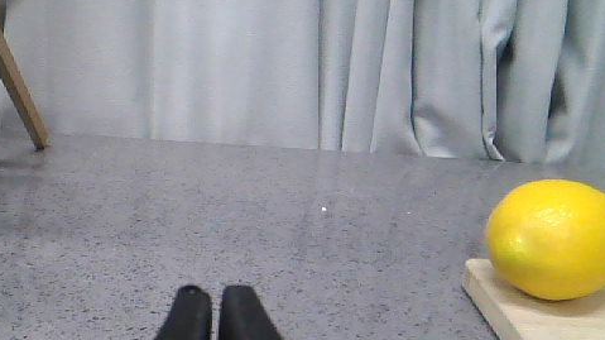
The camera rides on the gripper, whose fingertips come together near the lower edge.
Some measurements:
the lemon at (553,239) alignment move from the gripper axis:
Right: 0.176 m; down: 0.083 m
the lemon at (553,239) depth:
0.323 m
